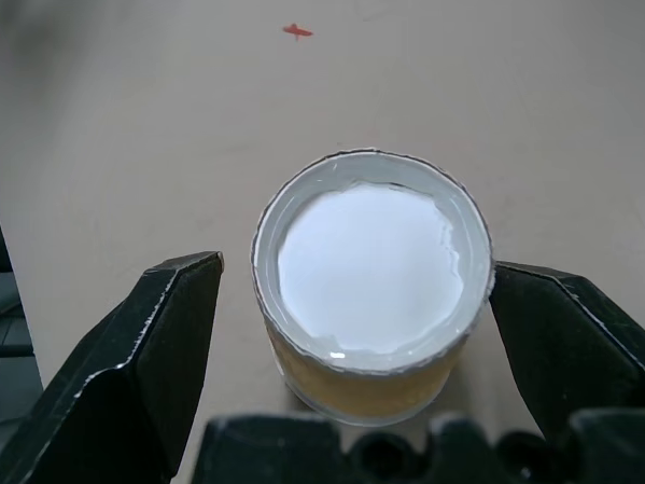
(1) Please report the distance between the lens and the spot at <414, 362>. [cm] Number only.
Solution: 9.2
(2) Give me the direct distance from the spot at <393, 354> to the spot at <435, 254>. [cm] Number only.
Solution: 2.6
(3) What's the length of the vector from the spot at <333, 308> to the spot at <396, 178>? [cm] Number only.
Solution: 3.8
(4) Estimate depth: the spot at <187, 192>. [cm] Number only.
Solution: 20.0
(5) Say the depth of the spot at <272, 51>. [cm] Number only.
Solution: 23.7
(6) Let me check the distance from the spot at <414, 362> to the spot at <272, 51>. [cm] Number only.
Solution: 20.2
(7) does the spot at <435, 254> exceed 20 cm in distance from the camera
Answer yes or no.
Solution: No
